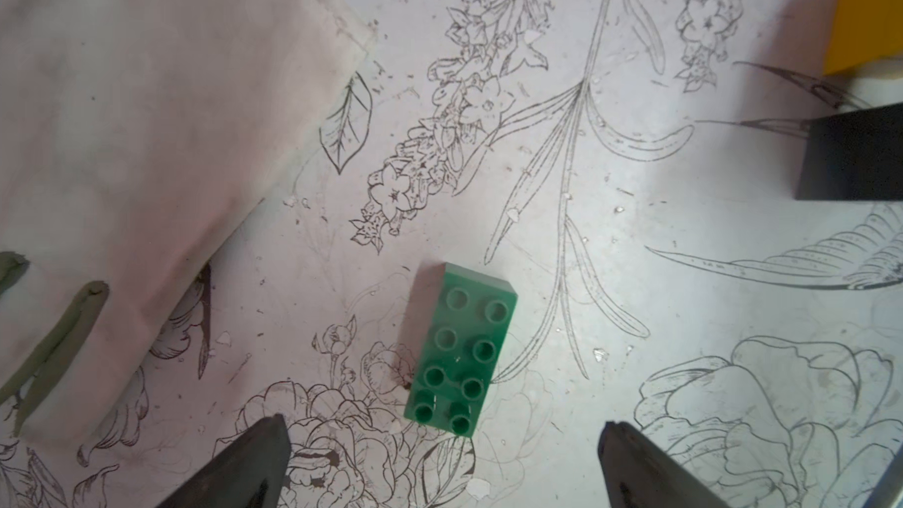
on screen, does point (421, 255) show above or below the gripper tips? Point (421, 255) appears above the gripper tips in the photo.
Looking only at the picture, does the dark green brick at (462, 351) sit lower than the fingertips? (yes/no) No.
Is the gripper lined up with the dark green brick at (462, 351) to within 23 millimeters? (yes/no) yes
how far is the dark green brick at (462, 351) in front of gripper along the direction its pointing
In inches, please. Along where the gripper points, the separation between its tips and the dark green brick at (462, 351) is 1.7 inches.
